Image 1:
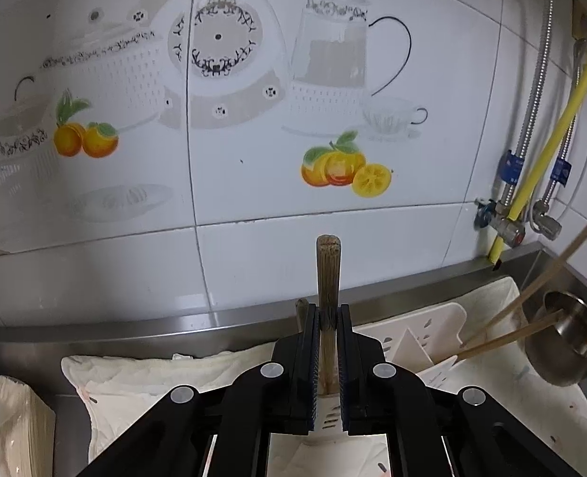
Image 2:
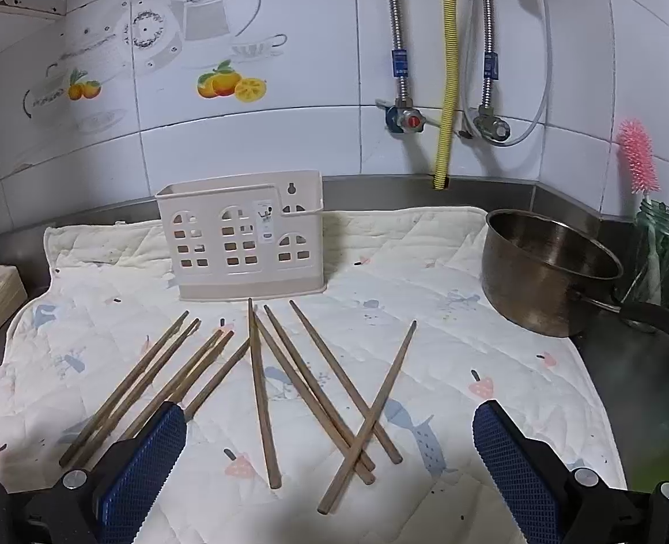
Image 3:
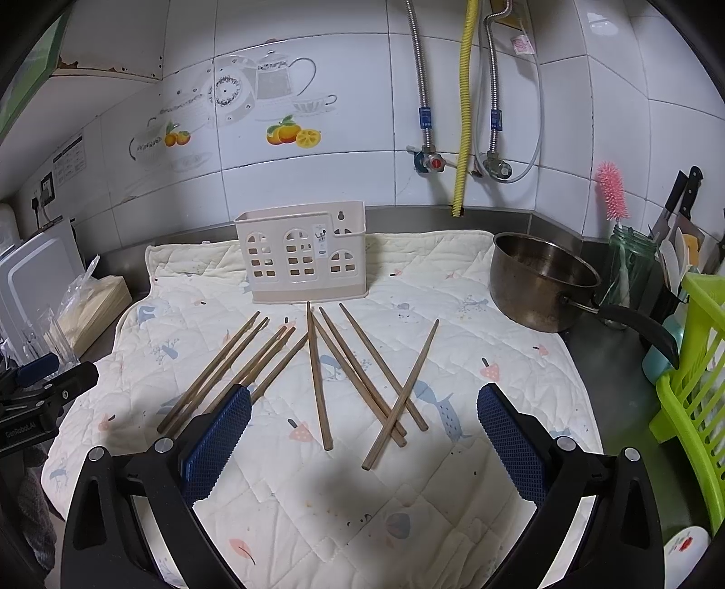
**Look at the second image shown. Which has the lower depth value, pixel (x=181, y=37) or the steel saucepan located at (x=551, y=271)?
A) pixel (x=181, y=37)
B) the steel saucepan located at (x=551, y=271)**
B

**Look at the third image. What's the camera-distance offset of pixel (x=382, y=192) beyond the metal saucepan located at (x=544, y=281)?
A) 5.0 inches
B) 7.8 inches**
B

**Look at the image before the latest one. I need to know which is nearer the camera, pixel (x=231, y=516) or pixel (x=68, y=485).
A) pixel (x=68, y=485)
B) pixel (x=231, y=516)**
A

